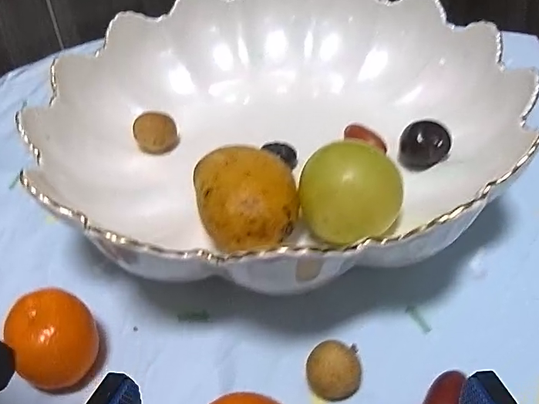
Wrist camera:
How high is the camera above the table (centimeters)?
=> roughly 17.8 cm
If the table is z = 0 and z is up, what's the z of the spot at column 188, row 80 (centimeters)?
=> roughly 1.8 cm
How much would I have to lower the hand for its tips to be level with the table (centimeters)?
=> roughly 5.7 cm
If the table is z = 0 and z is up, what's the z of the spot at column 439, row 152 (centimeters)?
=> roughly 2.0 cm
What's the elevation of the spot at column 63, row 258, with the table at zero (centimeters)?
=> roughly 0.0 cm
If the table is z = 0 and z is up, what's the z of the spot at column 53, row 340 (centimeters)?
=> roughly 2.7 cm
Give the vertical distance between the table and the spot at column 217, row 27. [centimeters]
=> roughly 4.3 cm
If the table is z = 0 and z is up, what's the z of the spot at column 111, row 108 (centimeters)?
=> roughly 2.9 cm
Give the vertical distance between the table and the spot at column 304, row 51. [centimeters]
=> roughly 2.2 cm
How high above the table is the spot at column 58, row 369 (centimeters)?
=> roughly 1.8 cm
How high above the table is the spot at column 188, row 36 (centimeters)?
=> roughly 4.3 cm
